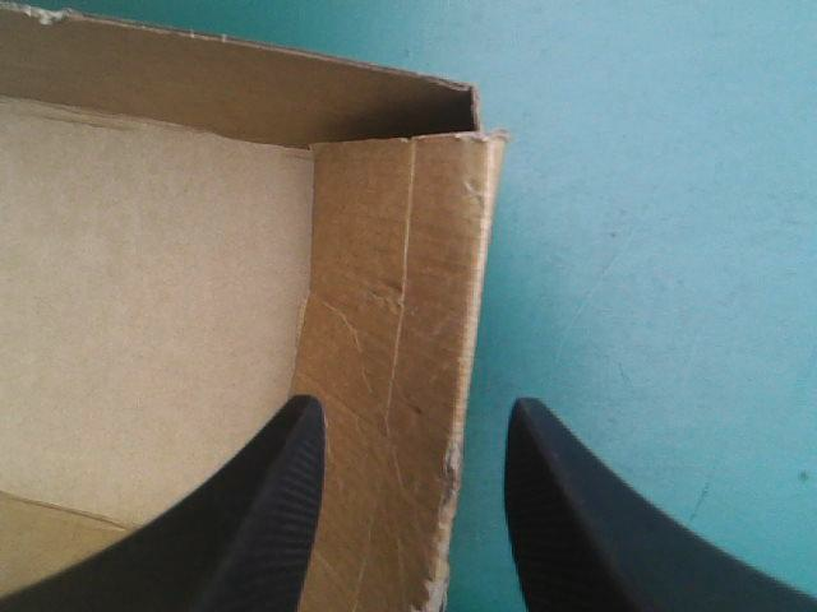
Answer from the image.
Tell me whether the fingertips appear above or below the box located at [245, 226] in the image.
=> below
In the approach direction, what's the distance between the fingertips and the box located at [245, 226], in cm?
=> 14.8 cm
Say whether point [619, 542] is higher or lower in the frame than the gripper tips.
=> lower
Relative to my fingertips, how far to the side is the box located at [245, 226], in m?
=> 0.068 m to the left
